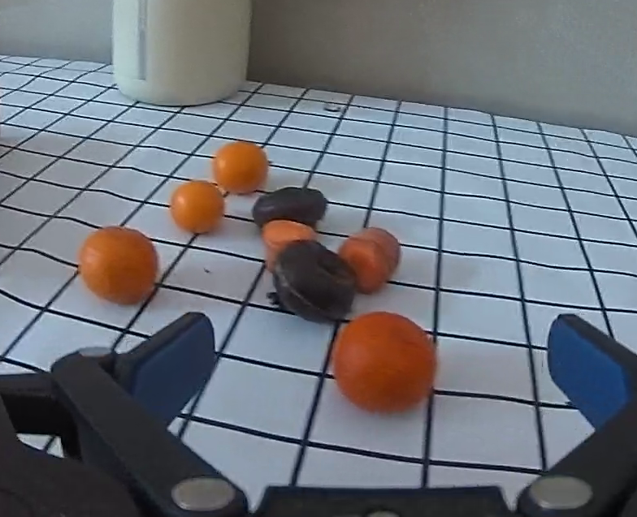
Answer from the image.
> Compute the norm of the vector from the spot at (166,114) to the spot at (148,96). Give it in mm. Number only.
28
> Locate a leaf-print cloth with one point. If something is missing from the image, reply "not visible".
not visible
